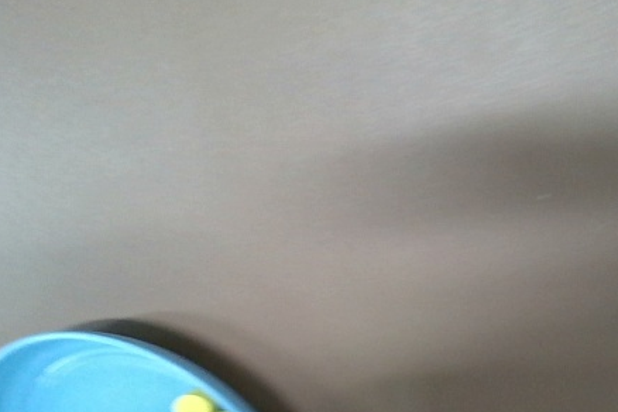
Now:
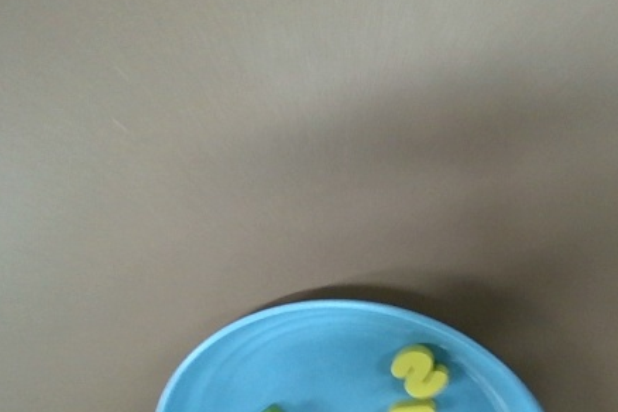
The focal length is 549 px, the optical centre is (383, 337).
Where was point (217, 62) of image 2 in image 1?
[24, 102]
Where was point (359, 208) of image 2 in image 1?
[149, 252]
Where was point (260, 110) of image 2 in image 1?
[61, 150]
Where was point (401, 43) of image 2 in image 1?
[176, 105]
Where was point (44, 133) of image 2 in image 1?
out of view
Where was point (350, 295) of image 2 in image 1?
[147, 332]
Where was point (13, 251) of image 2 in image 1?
out of view
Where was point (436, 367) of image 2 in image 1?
out of view
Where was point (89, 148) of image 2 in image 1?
out of view
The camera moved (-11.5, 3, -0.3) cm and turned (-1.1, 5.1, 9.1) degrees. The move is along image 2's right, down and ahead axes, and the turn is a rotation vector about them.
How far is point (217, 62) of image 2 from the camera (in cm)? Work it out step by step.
Same point in image 1: (24, 102)
Lens distortion: small
With the camera's turn undone = (24, 102) rotated by (1.1, -5.1, -9.1) degrees = (-91, 141)
Parallax in x = -91 - 217 = -308 px
Pixels from centre = -91 - 383 = -474 px
Depth = (focal length * move right - pixels from centre * move ahead) / parallax = (549 * (-11.5) - (-474) * (-0.3)) / (-308) = (-6313.5 - 142.2) / (-308) = -6455.7 / (-308) = 21.0 cm
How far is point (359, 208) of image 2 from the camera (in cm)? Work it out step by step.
Same point in image 1: (149, 252)
Lens distortion: small
With the camera's turn undone = (149, 252) rotated by (1.1, -5.1, -9.1) degrees = (76, 281)
Parallax in x = 76 - 359 = -283 px
Pixels from centre = 76 - 383 = -307 px
Depth = (focal length * move right - pixels from centre * move ahead) / parallax = (549 * (-11.5) - (-307) * (-0.3)) / (-283) = (-6313.5 - 92.1) / (-283) = -6405.6 / (-283) = 22.6 cm
